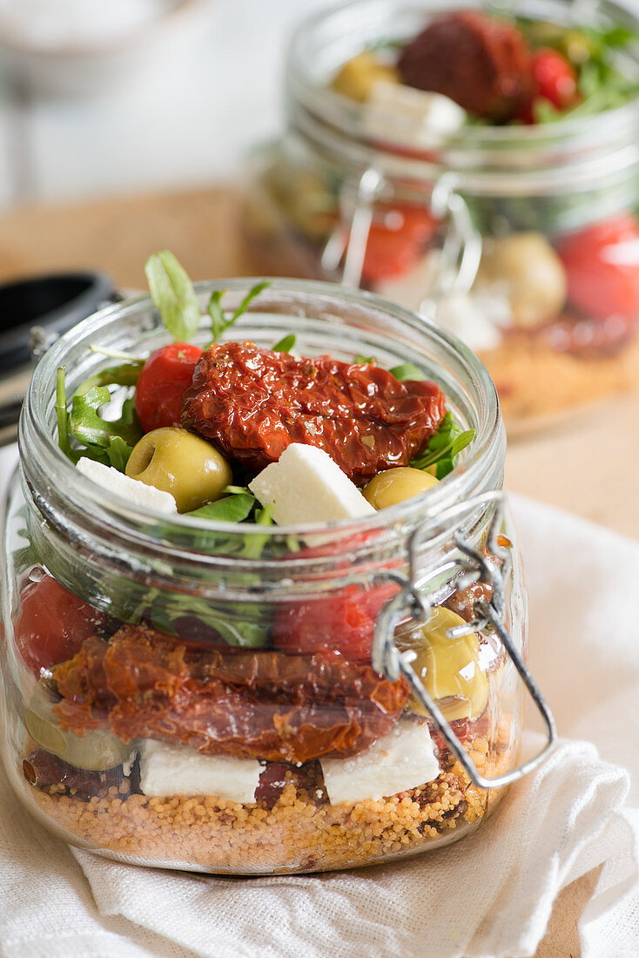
With the gripper opened to 0.008 metres, will the green olive located at [446, 664] fit between the fingers? True or false?
false
need distance the green olive located at [446, 664] to the white feta cheese block located at [308, 489]
Reply in plain English.
I'd say 0.042 metres.
Compute the norm of the vector from the cherry tomato located at [333, 623] to the metal wire clasp located at [482, 621]. Reply in plain English.
Somewhere around 0.028 metres.
how long the red sun-dried tomato piece located at [226, 698] is? Reply in plain English.
Best guess, 0.062 metres.
Estimate how far from the lens the red sun-dried tomato piece located at [226, 698] is. Reply in plain English.
Close to 0.286 metres.
